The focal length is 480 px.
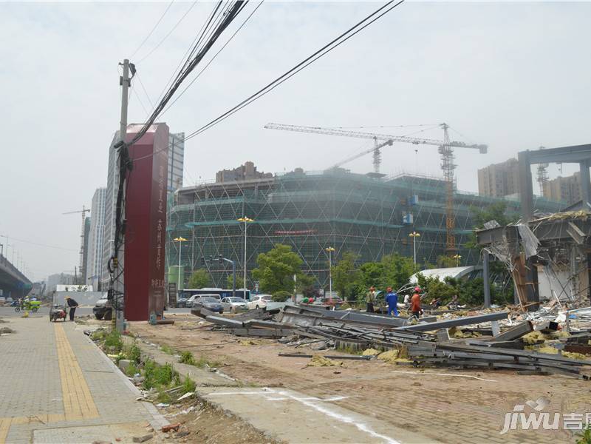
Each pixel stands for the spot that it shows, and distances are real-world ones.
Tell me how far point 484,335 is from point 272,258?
1642 inches

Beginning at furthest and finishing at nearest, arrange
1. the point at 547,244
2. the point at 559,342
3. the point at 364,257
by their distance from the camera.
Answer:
the point at 364,257, the point at 547,244, the point at 559,342

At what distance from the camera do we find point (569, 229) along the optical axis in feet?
77.0

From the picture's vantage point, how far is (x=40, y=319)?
1444 inches

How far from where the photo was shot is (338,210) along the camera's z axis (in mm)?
78965

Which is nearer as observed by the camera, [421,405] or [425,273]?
[421,405]

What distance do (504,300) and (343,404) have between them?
29.6 metres

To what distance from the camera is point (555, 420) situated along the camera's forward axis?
6.69 meters

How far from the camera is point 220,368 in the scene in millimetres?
12830

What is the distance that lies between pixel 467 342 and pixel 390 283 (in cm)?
3373

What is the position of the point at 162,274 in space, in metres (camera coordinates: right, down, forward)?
(-7.48, 2.97, 27.17)

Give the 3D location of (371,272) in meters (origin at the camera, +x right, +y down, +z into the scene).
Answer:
(8.00, 5.30, 50.06)

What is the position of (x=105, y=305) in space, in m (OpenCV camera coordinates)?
(-11.92, 5.27, 30.46)

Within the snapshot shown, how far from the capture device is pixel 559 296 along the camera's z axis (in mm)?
27650

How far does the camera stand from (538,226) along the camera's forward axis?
24953 millimetres

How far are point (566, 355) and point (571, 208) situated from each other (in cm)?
2571

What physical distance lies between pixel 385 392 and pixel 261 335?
41.1 ft

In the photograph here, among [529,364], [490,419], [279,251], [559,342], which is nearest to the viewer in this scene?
[490,419]

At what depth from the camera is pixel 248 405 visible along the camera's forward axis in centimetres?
746

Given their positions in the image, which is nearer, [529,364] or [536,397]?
[536,397]

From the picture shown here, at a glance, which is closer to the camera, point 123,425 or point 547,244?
point 123,425

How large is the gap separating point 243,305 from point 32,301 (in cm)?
2449

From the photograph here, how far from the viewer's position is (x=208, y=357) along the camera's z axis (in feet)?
51.3
